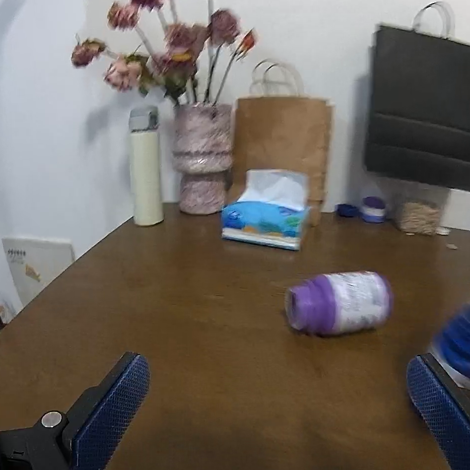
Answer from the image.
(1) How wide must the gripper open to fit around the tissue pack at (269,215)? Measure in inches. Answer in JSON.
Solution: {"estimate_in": 5.0}
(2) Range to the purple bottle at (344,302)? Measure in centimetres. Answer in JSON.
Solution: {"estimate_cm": 28.6}
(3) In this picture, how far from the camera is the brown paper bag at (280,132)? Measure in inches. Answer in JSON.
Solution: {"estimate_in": 23.0}
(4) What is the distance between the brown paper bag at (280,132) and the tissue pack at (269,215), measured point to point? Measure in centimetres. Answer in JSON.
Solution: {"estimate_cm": 21.1}
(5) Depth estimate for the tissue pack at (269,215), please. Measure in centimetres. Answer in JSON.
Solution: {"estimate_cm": 49.4}
